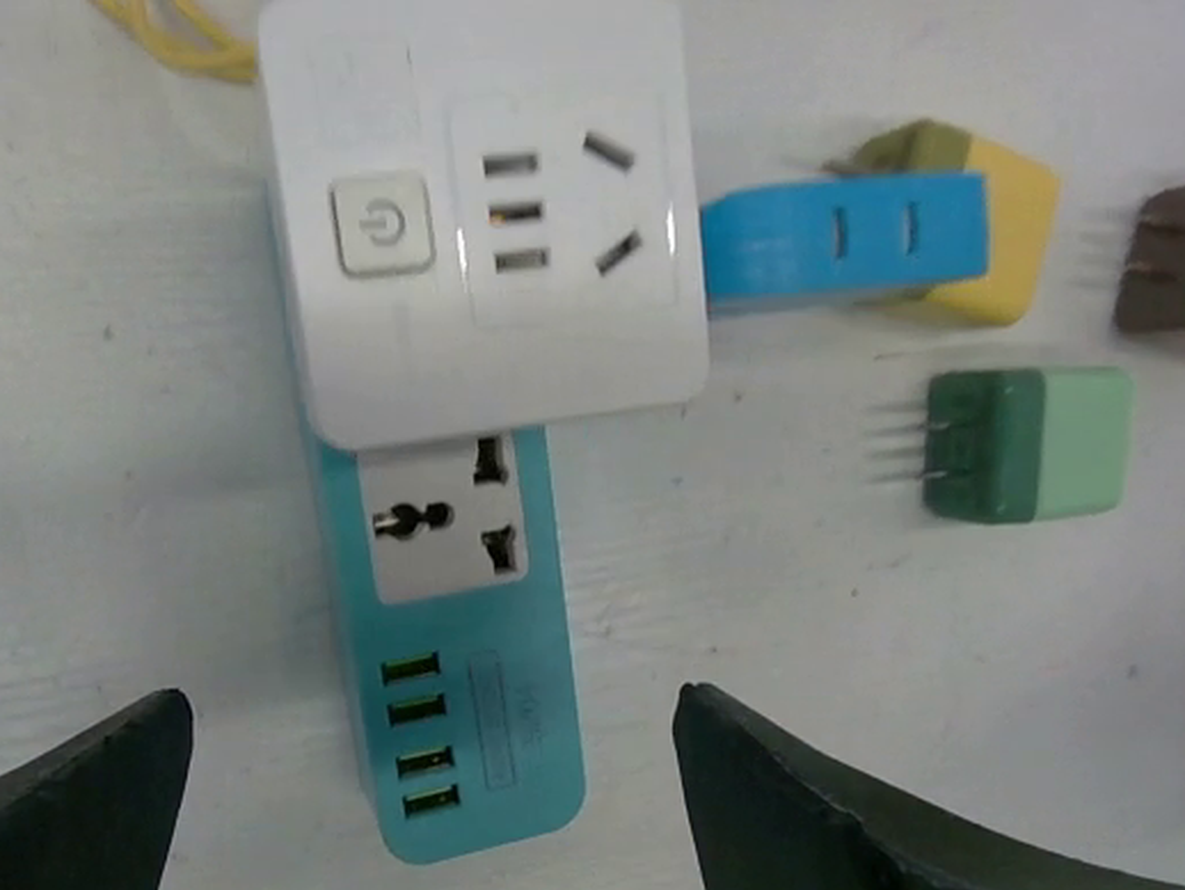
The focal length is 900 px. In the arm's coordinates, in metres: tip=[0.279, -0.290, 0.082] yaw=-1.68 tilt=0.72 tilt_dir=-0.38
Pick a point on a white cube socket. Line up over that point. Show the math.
White cube socket: pixel (486, 195)
Going straight down, the gripper lands at: (396, 642)
Error right in the picture ≈ 0.004 m
Error up in the picture ≈ 0.077 m
Picture right, in the arm's axes = (cos(yaw), sin(yaw)) = (cos(-1.68), sin(-1.68)) = (-0.109, -0.994)
Picture up, in the arm's axes = (-sin(yaw), cos(yaw)) = (0.994, -0.109)
Move = error right × picture right + error up × picture up = 0.004 × (-0.109, -0.994) + 0.077 × (0.994, -0.109) = (0.076, -0.012) m
Goal = tip + move = (0.279, -0.290) + (0.076, -0.012) = (0.355, -0.302) m
Length of the move = √(0.076² + (-0.012)²) = 0.077 m
Lined up before the move (within 0.02 m)? 0.077 ≥ 0.02, so no
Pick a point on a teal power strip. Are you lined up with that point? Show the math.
Teal power strip: pixel (460, 680)
Going straight down, the gripper lands at: (396, 642)
Error right in the picture ≈ 0.014 m
Error up in the picture ≈ -0.010 m
Picture right, in the arm's axes = (cos(yaw), sin(yaw)) = (cos(-1.68), sin(-1.68)) = (-0.109, -0.994)
Picture up, in the arm's axes = (-sin(yaw), cos(yaw)) = (0.994, -0.109)
Move = error right × picture right + error up × picture up = 0.014 × (-0.109, -0.994) + (-0.010) × (0.994, -0.109) = (-0.011, -0.013) m
Goal = tip + move = (0.279, -0.290) + (-0.011, -0.013) = (0.268, -0.303) m
Length of the move = √((-0.011)² + (-0.013)²) = 0.017 m
Lined up (within 0.02 m)? 0.017 < 0.02, so yes
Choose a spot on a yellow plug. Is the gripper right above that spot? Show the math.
Yellow plug: pixel (996, 298)
Going straight down, the gripper lands at: (396, 642)
Error right in the picture ≈ 0.151 m
Error up in the picture ≈ 0.078 m
Picture right, in the arm's axes = (cos(yaw), sin(yaw)) = (cos(-1.68), sin(-1.68)) = (-0.109, -0.994)
Picture up, in the arm's axes = (-sin(yaw), cos(yaw)) = (0.994, -0.109)
Move = error right × picture right + error up × picture up = 0.151 × (-0.109, -0.994) + 0.078 × (0.994, -0.109) = (0.061, -0.159) m
Goal = tip + move = (0.279, -0.290) + (0.061, -0.159) = (0.340, -0.449) m
Length of the move = √(0.061² + (-0.159)²) = 0.170 m
Lined up (within 0.02 m)? 0.170 ≥ 0.02, so no
